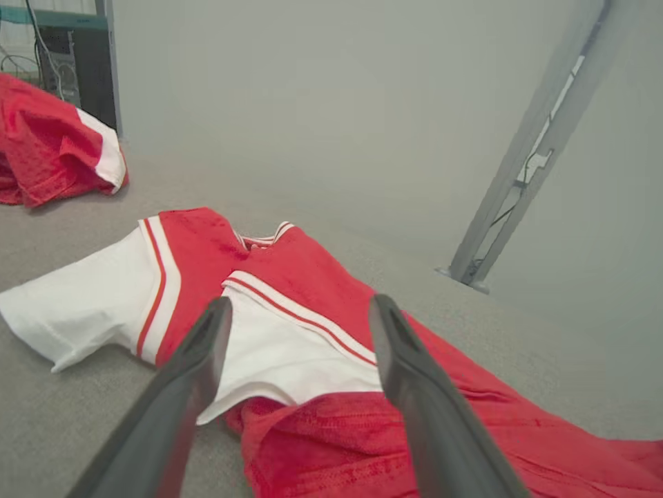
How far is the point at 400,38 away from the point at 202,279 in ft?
1.81

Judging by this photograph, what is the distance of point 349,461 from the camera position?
0.16 metres

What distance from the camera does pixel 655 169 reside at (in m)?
0.52

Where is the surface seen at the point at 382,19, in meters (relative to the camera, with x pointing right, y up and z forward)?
(0.083, 0.379, 0.599)

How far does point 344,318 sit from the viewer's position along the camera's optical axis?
25.4 centimetres

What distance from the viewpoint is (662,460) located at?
8.60 inches

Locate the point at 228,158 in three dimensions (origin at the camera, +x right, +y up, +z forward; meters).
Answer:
(-0.249, 0.217, 0.816)

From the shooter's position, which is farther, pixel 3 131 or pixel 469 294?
pixel 469 294

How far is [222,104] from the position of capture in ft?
2.54

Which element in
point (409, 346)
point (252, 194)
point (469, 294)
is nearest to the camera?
point (409, 346)

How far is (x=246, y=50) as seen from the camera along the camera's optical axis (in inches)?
27.85

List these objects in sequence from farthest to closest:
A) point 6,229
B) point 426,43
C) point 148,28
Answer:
point 148,28, point 426,43, point 6,229

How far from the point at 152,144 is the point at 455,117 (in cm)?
75.1

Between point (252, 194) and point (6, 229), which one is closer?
point (6, 229)

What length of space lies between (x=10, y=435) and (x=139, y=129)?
0.94 meters

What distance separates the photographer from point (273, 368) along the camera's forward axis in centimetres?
17.9

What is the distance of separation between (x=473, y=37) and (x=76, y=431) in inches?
26.56

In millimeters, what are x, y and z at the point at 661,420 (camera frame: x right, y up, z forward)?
(278, -143, 289)

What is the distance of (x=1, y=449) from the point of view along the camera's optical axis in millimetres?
141

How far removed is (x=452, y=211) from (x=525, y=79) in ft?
0.73

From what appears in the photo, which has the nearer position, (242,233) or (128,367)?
(128,367)

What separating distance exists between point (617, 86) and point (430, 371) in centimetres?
62.9

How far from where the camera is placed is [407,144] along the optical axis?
647mm
